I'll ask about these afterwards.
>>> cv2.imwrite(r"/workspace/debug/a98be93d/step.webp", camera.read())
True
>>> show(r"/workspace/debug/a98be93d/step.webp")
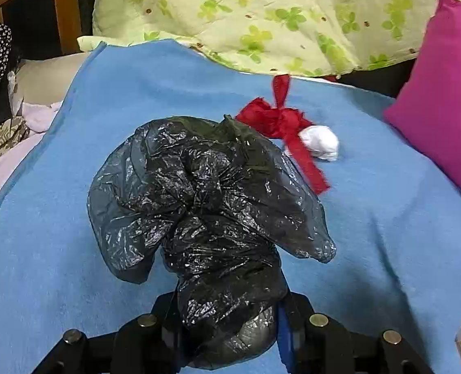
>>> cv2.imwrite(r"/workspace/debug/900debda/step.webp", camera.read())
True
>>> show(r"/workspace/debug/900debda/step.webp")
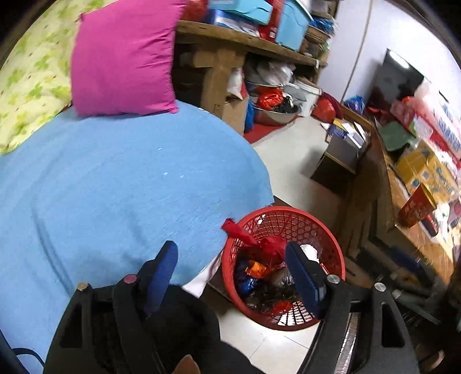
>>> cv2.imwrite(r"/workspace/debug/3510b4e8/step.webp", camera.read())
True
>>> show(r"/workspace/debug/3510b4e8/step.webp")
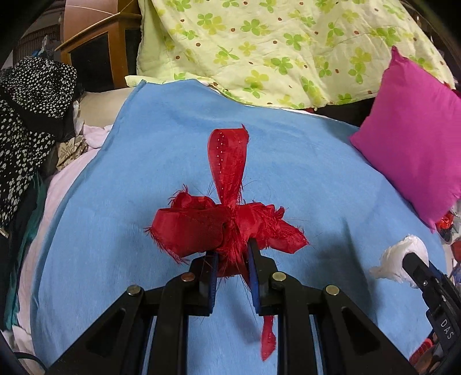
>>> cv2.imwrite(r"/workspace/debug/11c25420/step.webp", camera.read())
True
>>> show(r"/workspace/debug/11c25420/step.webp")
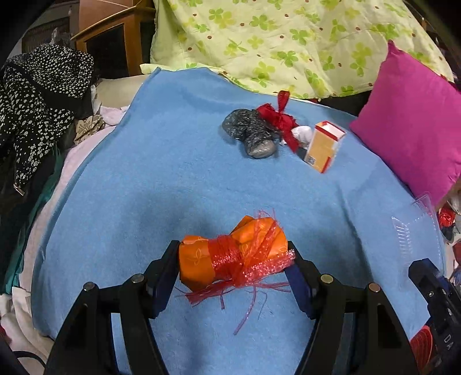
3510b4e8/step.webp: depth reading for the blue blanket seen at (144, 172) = 30 centimetres
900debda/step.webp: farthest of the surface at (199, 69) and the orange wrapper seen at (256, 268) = the surface at (199, 69)
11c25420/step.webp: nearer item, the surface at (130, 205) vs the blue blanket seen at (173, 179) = the surface at (130, 205)
